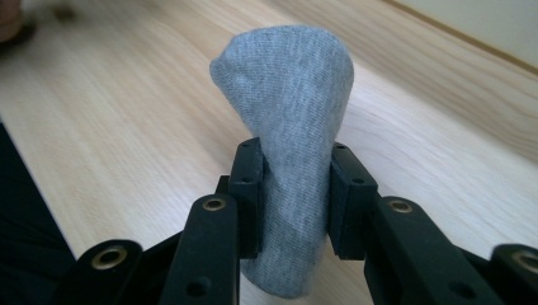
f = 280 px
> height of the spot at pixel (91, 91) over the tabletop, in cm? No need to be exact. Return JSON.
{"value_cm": 0}
